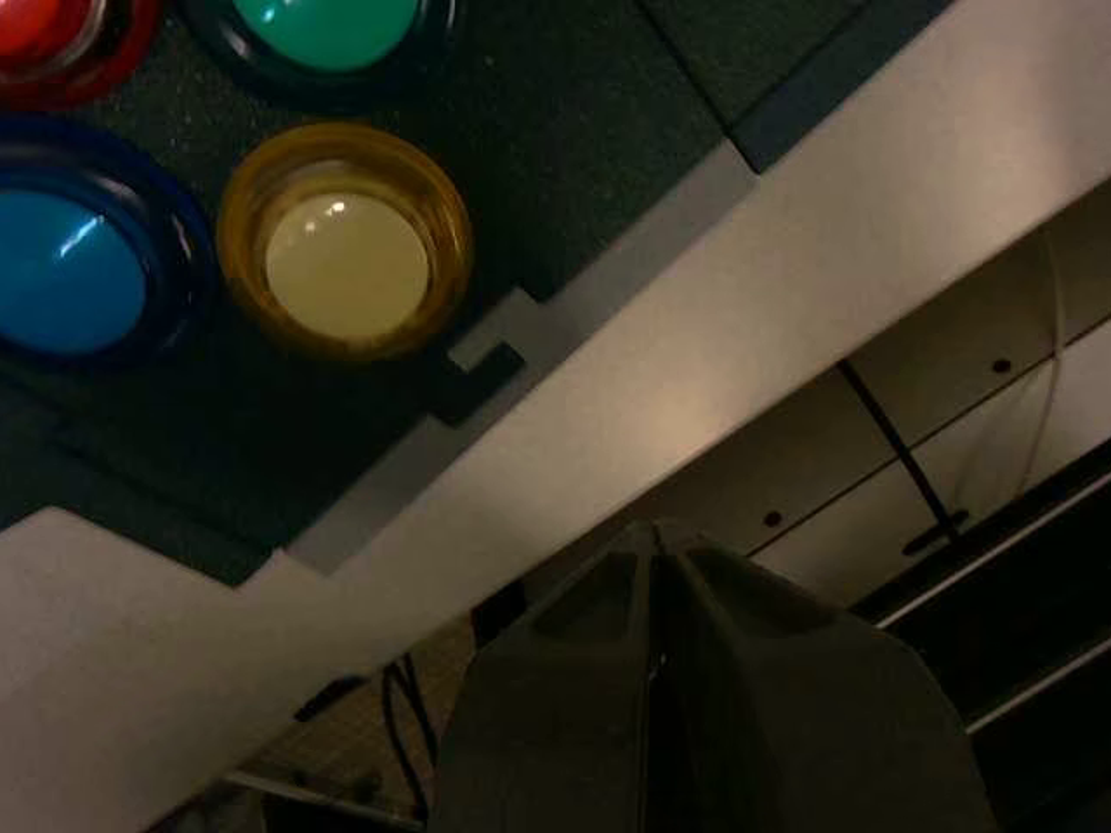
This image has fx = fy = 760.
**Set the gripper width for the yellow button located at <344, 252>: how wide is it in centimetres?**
1.9

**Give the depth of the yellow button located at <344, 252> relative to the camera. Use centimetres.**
9.2

